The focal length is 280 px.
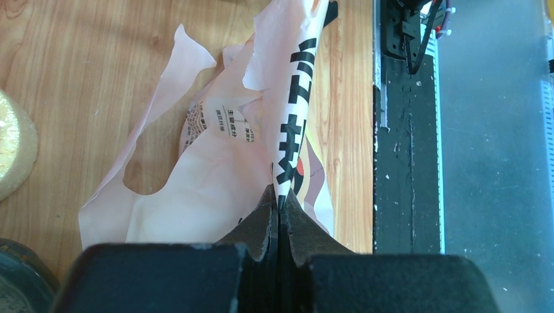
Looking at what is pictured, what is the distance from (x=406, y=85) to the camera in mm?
395

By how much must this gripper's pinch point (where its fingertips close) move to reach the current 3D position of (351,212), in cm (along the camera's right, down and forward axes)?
(8.3, 4.5, 18.2)

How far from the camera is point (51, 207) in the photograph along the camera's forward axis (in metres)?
0.207

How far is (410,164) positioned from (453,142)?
0.105 m

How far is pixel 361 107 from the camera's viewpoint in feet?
1.173

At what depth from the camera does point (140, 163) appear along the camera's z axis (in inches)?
9.32

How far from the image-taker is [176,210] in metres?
0.225

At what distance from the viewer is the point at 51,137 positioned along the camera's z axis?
0.693ft

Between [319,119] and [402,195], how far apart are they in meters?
0.153

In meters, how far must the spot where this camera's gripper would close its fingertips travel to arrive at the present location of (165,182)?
0.136

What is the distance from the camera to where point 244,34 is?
11.58 inches

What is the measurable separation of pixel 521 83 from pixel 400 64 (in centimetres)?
33.6

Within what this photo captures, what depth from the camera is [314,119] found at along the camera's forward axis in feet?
1.057

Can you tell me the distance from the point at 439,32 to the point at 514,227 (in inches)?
13.87

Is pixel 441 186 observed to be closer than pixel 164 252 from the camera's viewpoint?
No

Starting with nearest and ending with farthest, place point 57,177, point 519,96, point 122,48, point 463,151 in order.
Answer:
point 57,177, point 122,48, point 463,151, point 519,96

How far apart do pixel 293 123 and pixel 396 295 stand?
87mm

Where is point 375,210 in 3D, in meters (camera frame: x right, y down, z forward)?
(0.115, 0.064, 0.347)

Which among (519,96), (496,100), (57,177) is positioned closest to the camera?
(57,177)

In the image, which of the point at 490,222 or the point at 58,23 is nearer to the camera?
the point at 58,23

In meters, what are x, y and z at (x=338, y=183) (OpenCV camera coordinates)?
(0.065, 0.028, 0.327)

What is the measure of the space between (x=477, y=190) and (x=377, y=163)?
20.9 cm

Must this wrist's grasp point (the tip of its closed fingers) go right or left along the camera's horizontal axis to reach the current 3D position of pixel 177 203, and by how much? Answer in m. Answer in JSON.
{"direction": "left", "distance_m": 0.083}

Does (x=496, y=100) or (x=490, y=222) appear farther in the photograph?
(x=496, y=100)

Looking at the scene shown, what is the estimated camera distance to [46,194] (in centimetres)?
20.6

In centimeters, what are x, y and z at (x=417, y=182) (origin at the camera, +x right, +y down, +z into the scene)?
(18.4, 3.2, 38.1)

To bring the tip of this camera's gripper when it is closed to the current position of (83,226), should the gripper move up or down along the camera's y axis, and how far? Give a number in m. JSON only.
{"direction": "down", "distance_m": 0.034}
